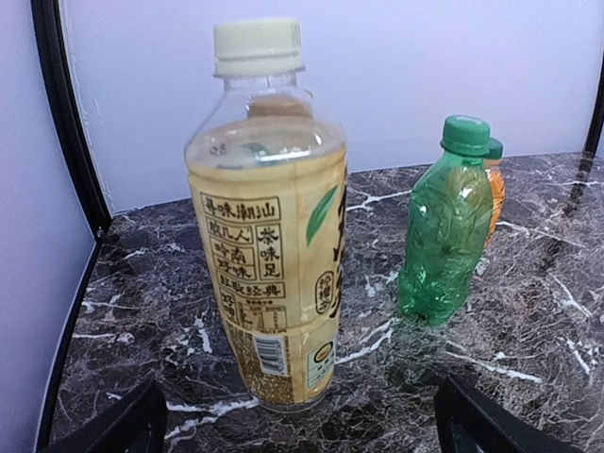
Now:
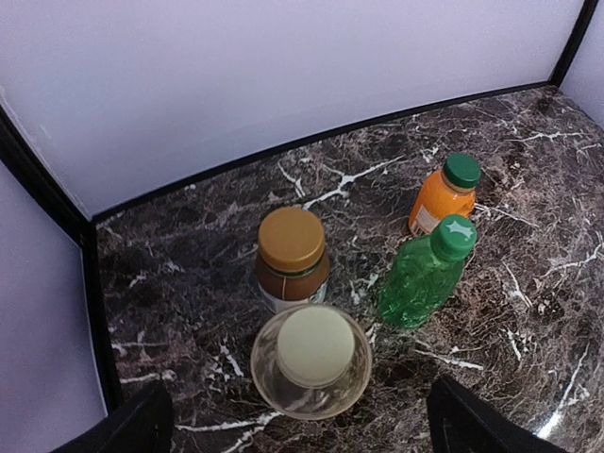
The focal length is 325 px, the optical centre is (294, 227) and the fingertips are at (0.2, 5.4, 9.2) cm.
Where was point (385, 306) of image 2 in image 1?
[404, 287]
